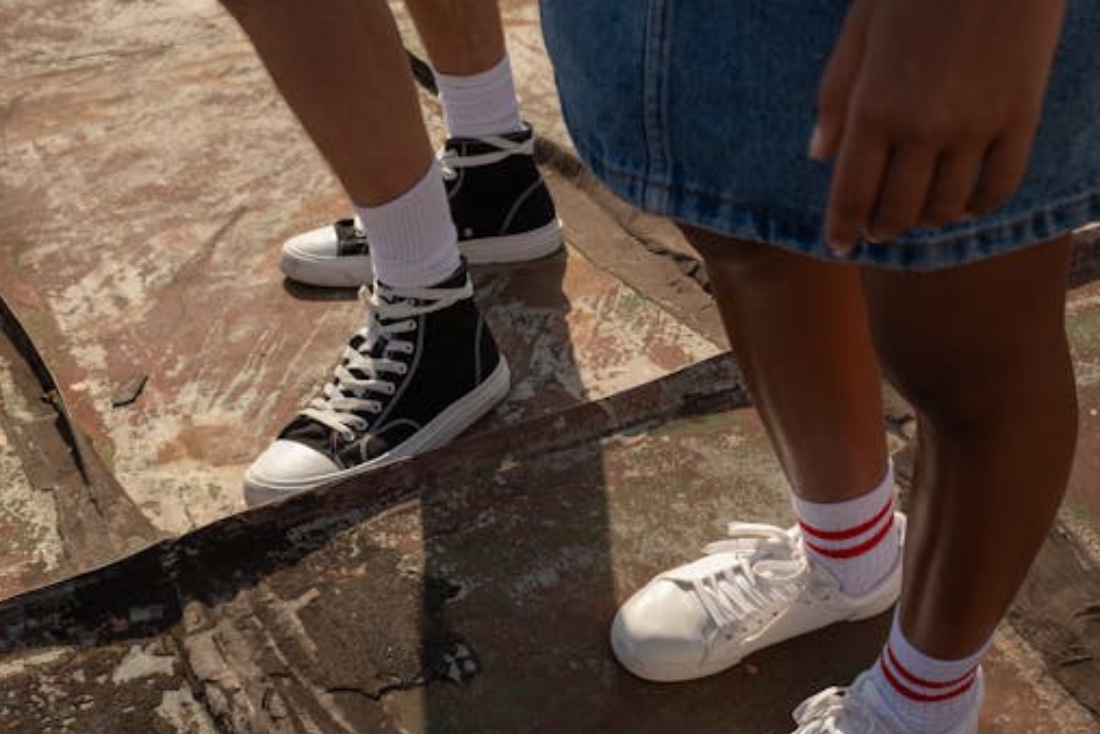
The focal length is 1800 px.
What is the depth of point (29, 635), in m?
1.388
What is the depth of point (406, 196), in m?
1.482
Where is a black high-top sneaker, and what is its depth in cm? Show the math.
Pixel: (476, 209)
Edge pixels: (283, 270), (545, 183)
Apparent size = sqrt((545 - 283)^2 + (270 - 183)^2) = 276 px
Actual size: about 26.6 cm
Depth = focal length * actual size / apparent size = 1800 * 26.6 / 276 = 173.5 cm
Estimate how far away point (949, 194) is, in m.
0.868
